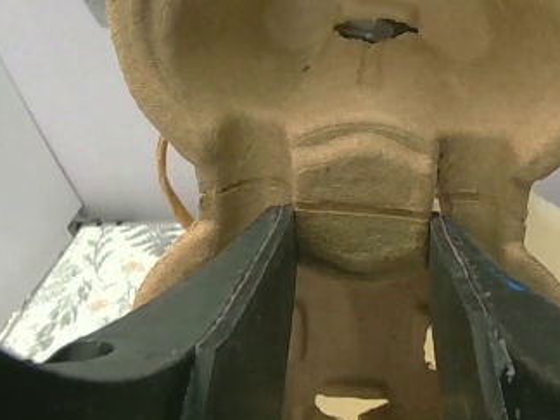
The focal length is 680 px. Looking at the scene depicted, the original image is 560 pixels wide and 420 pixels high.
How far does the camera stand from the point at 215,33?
148mm

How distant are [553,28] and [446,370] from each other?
0.072 metres

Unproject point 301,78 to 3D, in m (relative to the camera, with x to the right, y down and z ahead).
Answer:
(0.005, -0.030, 0.154)

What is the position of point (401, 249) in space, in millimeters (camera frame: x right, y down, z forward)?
(26, 8, 144)

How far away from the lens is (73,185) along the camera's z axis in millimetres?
920

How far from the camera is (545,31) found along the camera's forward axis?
134mm

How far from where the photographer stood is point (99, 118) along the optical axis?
833mm

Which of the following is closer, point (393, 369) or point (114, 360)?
point (114, 360)

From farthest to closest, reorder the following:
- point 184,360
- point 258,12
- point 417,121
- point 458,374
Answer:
point 258,12 > point 417,121 > point 458,374 > point 184,360

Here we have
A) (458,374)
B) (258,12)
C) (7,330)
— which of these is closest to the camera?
(458,374)

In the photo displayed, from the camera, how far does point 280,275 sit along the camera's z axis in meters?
0.124

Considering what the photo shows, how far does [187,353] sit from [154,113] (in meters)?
0.080

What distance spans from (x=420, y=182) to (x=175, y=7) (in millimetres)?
61

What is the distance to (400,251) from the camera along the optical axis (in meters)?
0.144

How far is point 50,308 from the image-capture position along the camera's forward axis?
0.792 metres

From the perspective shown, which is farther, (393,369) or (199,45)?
(393,369)

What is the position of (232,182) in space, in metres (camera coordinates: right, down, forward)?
(-0.010, -0.006, 0.149)

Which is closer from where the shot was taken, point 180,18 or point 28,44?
point 180,18

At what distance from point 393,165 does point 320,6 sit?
0.048m

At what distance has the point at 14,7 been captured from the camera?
0.761 metres

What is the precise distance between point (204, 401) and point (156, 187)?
2.714ft

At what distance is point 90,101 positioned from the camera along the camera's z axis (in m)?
0.819

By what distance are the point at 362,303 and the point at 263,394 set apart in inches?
2.37
